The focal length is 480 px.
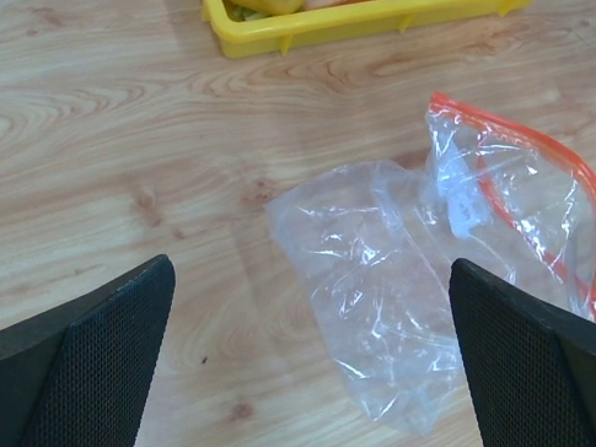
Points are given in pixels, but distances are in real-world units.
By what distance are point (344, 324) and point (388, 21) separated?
27.6cm

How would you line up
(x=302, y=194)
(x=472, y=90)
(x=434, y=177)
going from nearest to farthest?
1. (x=434, y=177)
2. (x=302, y=194)
3. (x=472, y=90)

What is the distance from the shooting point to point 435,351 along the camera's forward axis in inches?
15.86

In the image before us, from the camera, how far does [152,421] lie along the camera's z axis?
0.345m

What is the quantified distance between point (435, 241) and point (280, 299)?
0.147 m

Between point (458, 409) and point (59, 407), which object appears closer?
point (59, 407)

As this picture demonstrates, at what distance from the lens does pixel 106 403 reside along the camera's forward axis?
104 mm

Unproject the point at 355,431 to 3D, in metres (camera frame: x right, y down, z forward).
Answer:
(0.045, 0.161, 0.375)

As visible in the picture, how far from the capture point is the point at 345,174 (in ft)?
1.364

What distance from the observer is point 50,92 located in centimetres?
37.8

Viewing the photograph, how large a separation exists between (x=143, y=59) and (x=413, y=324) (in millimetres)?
319

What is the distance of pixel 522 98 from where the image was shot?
483 mm

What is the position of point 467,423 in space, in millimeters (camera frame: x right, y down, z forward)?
(141, 165, 396)

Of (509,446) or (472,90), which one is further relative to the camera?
(472,90)

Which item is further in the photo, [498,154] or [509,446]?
[498,154]

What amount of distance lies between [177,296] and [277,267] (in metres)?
0.080

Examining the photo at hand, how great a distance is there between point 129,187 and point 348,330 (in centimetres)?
20.7

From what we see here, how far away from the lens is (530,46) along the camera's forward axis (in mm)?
501

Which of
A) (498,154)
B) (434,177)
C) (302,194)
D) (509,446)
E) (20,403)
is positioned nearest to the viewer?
(20,403)

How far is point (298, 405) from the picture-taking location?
1.212 feet

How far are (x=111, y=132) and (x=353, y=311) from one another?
24.2 cm

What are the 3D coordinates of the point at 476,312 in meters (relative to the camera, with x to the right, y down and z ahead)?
(0.047, 0.024, 0.126)

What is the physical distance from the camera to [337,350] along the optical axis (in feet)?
1.264
